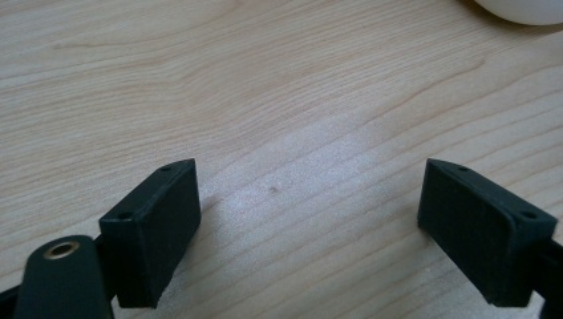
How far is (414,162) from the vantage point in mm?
118

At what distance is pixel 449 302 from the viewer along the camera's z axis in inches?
3.73

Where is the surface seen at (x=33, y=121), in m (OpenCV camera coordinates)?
(-0.110, -0.017, 0.127)

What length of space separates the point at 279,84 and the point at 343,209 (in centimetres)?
6.5

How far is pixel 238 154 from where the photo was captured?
0.394 ft

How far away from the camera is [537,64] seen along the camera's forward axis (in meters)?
0.142

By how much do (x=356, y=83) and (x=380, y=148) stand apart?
36 millimetres

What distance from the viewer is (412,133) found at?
12.4cm

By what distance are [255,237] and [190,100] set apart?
0.070 m

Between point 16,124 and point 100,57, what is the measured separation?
47 mm

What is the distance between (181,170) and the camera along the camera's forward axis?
80mm

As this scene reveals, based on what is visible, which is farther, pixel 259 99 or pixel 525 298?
pixel 259 99

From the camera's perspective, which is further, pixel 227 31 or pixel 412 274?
pixel 227 31

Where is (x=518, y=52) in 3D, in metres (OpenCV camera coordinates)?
(0.121, -0.055, 0.146)

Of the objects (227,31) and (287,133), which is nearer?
(287,133)

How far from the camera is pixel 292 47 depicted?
5.81 inches

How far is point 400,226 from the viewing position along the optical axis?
10.7 cm

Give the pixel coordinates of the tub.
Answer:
(525, 9)
